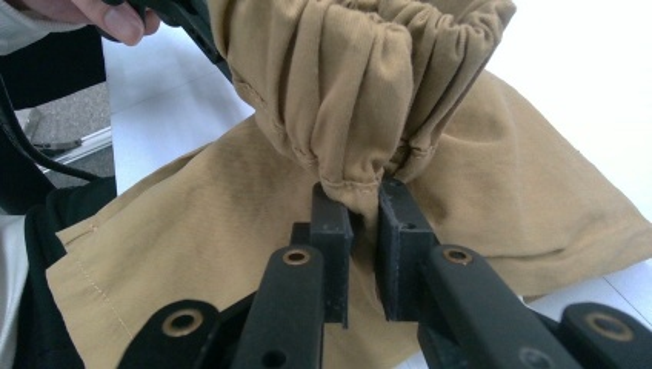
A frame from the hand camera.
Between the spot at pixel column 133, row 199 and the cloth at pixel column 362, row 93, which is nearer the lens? the cloth at pixel column 362, row 93
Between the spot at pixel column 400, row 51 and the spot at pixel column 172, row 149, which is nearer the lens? the spot at pixel column 400, row 51
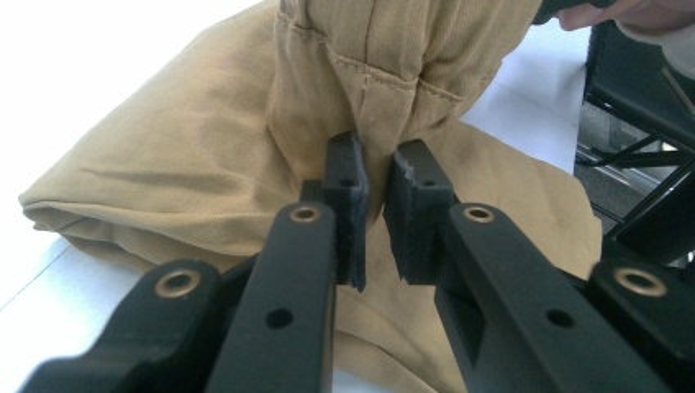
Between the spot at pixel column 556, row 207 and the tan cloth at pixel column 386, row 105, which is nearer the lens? the tan cloth at pixel column 386, row 105
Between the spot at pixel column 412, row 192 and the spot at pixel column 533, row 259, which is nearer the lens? the spot at pixel column 533, row 259
